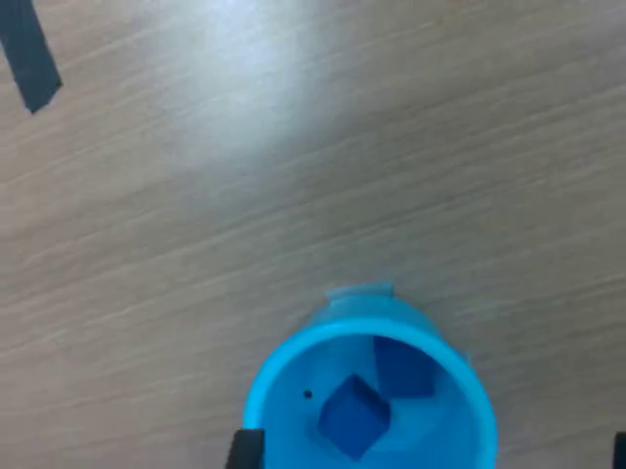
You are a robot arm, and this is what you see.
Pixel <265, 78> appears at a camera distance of eleven inches.
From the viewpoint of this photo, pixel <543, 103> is eleven inches away.
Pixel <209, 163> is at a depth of twelve inches.
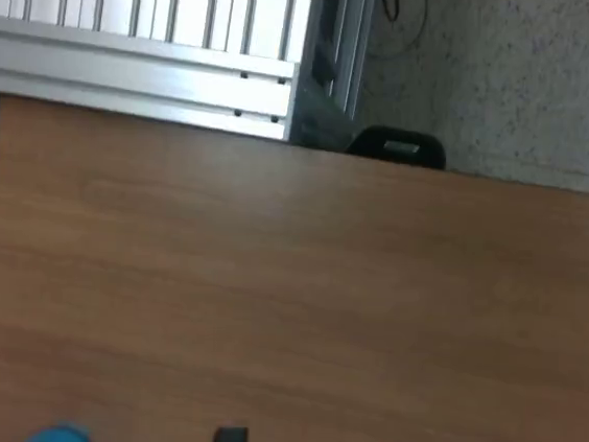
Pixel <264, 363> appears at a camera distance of twenty-two inches.
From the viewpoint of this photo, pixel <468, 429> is twenty-two inches away.
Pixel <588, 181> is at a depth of forty-seven inches.
